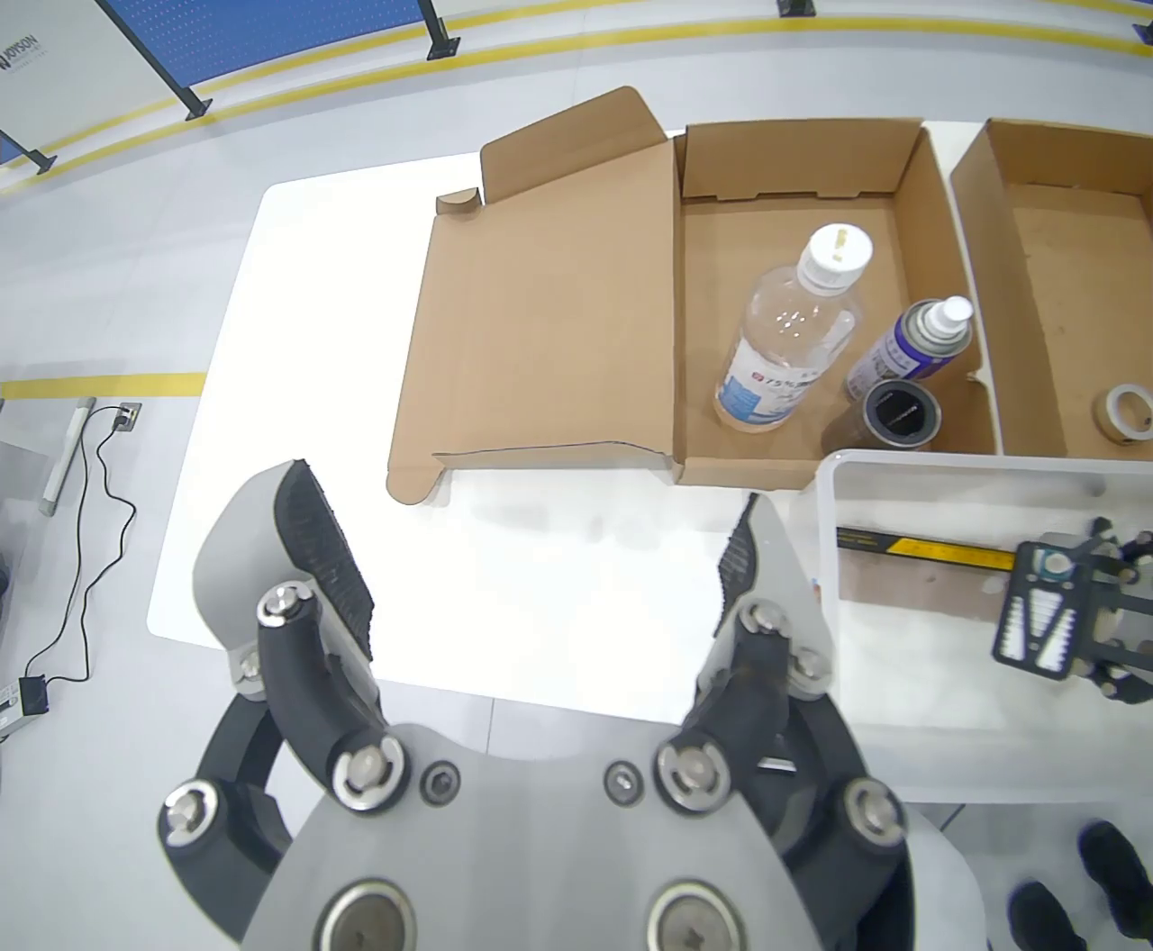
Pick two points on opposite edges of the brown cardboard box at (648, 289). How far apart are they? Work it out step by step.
Real size ~ 48.9 cm
Opposite edges: (419, 299), (965, 277)
Size in pixels = sqrt((965 - 419)**2 + (299 - 277)**2) = 546 px
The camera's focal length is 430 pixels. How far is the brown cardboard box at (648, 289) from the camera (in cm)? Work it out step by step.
Depth = focal length * real size / size in pixels = 430 * 48.9 / 546 = 38.5 cm
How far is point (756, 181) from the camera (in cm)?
40.2
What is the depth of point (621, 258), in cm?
37.5
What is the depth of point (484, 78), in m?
1.696
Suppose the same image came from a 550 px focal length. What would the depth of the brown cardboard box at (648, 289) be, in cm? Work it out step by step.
Depth = focal length * real size / size in pixels = 550 * 48.9 / 546 = 49.3 cm
